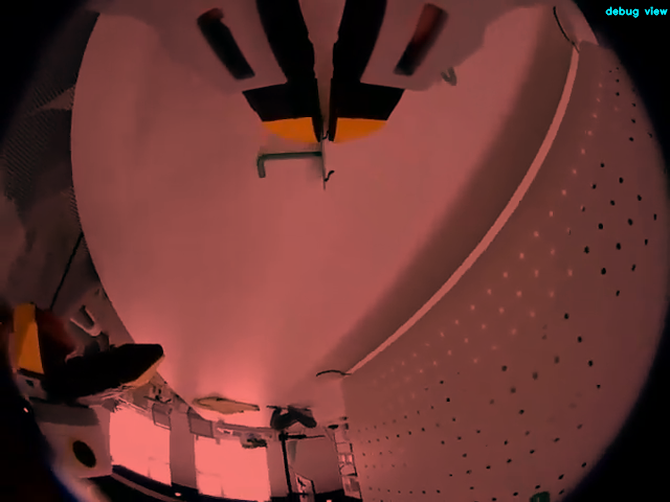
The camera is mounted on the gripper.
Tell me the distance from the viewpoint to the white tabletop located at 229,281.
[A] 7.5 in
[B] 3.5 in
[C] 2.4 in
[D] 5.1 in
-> A
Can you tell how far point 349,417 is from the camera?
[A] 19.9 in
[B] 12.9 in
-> B
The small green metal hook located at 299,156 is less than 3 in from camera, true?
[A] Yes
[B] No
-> B
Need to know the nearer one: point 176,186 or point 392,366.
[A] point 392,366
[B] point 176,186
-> B
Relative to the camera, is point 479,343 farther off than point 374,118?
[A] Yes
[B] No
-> A
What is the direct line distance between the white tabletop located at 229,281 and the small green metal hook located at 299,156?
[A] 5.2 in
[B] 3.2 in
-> A
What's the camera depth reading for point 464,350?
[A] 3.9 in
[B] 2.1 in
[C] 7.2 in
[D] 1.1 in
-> C
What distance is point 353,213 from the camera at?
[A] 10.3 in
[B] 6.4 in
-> B
